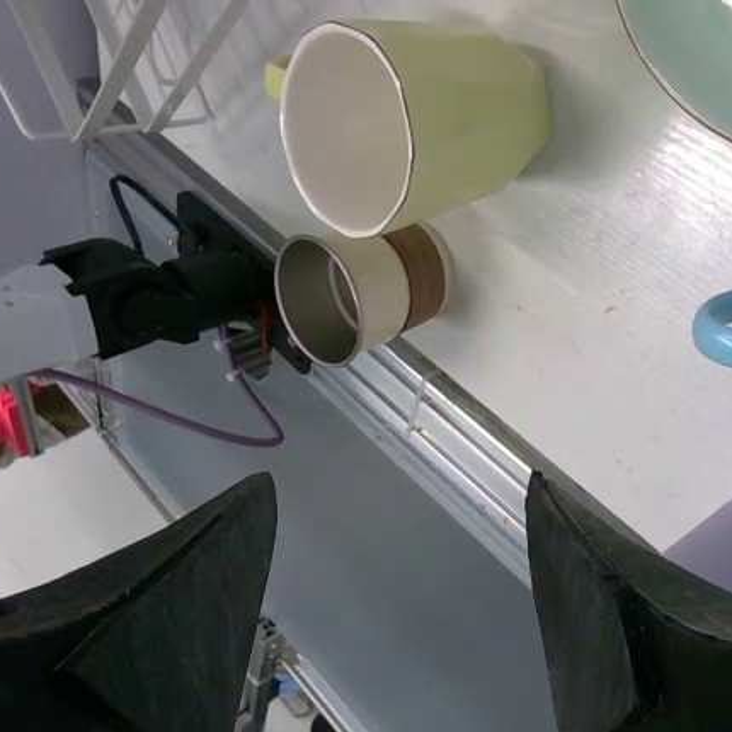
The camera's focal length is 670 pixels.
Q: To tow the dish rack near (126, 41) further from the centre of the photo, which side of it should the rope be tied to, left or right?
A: left
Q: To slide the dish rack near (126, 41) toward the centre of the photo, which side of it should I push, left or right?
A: left
